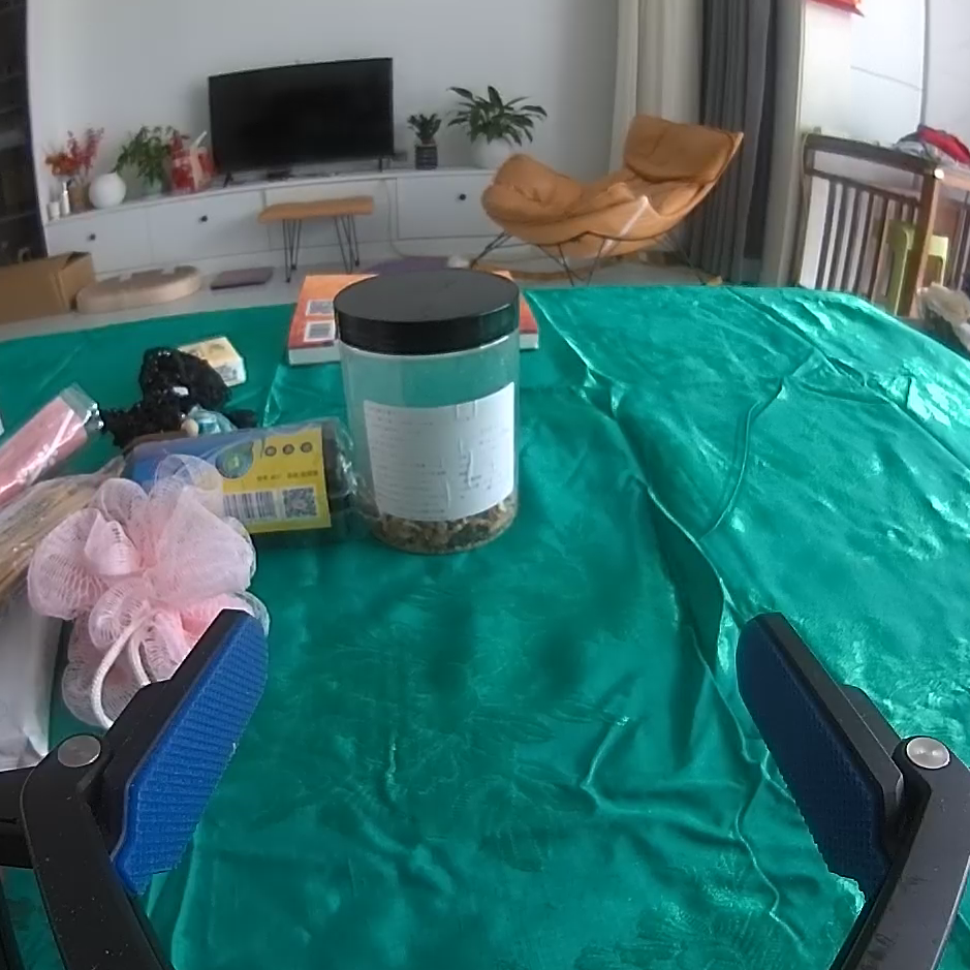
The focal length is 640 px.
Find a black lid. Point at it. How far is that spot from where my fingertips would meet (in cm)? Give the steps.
Where the fingertips would meet: pixel (499, 618), depth ≈ 12.9 cm
Black lid: pixel (443, 310), depth ≈ 25.3 cm
Forward = object depth - fingertip depth = 25.3 - 12.9 = 12.4 cm
Right of the fingertips ≈ -2.1 cm
Down from the fingertips ≈ -9.0 cm
Total distance = √(forward² + right² + down²) = √(12.4² + (-2.1)² + (-9.0)²) = 15.5 cm
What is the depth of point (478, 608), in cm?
26.6
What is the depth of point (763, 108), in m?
2.14
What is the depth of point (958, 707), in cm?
19.5
